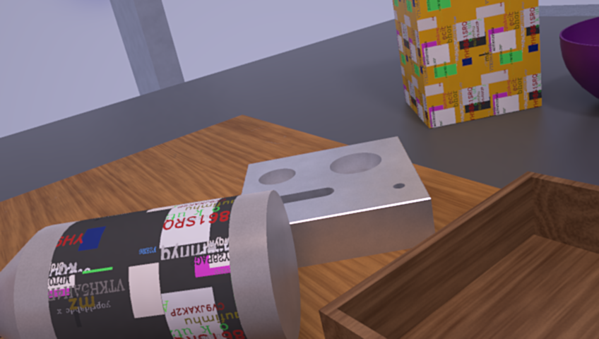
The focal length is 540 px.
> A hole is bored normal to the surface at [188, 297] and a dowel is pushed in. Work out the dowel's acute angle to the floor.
20°
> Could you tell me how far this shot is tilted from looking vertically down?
68°
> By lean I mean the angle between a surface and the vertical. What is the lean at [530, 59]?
0°
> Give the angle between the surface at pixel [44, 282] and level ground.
50°
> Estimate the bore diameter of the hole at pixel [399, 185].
0.7cm
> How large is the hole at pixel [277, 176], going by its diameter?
2.4cm
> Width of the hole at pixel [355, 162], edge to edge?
3.3cm
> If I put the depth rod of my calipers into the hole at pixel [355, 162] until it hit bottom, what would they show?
1.2cm
